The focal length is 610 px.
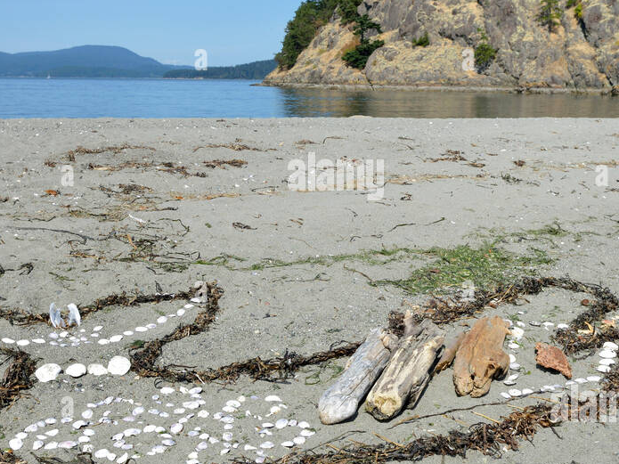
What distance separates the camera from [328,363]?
5.96 m

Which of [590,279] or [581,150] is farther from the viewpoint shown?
[581,150]

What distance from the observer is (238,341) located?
639 cm

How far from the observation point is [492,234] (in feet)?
31.5

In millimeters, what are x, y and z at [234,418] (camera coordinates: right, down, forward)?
(-616, 1547, 5167)

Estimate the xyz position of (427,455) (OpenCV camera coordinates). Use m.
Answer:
(0.91, 1.70, 4.66)

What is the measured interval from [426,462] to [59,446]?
110 inches

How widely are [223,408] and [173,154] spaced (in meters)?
10.7

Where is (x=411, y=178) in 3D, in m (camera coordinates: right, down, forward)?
(2.28, -1.19, 13.43)

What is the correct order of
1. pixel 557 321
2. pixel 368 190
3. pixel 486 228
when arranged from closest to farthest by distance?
pixel 557 321, pixel 486 228, pixel 368 190

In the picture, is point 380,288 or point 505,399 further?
point 380,288

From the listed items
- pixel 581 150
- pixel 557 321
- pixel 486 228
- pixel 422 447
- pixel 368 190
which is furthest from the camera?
pixel 581 150

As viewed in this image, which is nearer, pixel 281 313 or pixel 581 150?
pixel 281 313

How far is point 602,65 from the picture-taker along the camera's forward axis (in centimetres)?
7754

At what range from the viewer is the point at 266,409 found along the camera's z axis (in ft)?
17.3

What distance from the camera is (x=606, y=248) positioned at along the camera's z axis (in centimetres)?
902

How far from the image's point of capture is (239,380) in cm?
571

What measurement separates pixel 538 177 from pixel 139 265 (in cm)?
924

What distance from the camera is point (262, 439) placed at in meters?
4.88

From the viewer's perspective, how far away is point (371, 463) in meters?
4.54

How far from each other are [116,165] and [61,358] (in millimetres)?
8464

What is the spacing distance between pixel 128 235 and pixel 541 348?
19.9 ft

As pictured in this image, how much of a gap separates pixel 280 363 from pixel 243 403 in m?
0.65
